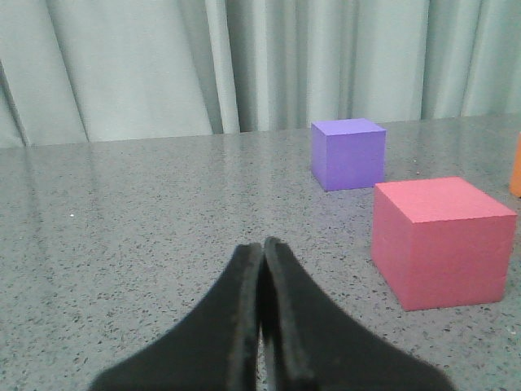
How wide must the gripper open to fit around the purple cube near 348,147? 8 centimetres.
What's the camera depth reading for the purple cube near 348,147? 40 centimetres.
